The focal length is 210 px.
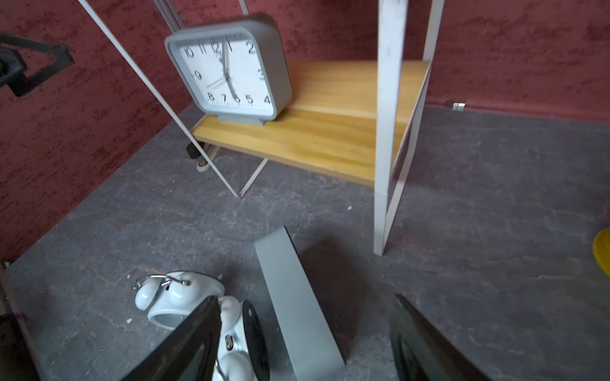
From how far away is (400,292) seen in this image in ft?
0.924

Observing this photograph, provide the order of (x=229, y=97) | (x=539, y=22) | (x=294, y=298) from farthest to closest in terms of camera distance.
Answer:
(x=539, y=22) → (x=229, y=97) → (x=294, y=298)

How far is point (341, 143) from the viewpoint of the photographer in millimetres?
234

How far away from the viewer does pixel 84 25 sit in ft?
1.753

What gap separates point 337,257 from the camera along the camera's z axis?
0.328 meters

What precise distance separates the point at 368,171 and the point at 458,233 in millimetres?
206

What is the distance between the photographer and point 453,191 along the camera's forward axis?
0.344 m

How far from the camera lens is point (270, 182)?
0.449 m

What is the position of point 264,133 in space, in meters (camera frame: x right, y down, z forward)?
(-0.048, -0.065, 0.280)

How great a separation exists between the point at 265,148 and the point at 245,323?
0.183m

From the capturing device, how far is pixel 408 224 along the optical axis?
0.331 m

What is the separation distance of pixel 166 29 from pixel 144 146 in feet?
1.187

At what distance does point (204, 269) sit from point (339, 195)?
0.870ft

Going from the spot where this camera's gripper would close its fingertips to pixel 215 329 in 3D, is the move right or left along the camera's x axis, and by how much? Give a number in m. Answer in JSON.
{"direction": "left", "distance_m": 0.038}

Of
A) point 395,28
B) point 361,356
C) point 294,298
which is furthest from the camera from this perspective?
point 361,356

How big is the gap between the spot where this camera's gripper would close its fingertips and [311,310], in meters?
0.121

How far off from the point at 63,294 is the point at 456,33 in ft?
2.826

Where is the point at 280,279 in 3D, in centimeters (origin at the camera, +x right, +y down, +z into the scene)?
(-2.2, 9.0, 22.3)

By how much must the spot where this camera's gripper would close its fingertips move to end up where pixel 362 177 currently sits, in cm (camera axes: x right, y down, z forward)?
(5.8, -5.9, 10.8)

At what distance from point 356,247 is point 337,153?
0.165 meters

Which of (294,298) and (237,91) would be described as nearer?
(294,298)

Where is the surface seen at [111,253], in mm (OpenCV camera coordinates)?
(-389, 129, 439)

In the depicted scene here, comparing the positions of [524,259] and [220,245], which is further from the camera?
[220,245]

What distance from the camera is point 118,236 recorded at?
461 millimetres

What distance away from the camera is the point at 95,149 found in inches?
24.06

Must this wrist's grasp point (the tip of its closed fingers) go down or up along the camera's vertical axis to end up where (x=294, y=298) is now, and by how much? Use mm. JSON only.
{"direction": "down", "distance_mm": 51}

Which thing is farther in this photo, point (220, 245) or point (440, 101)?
point (440, 101)
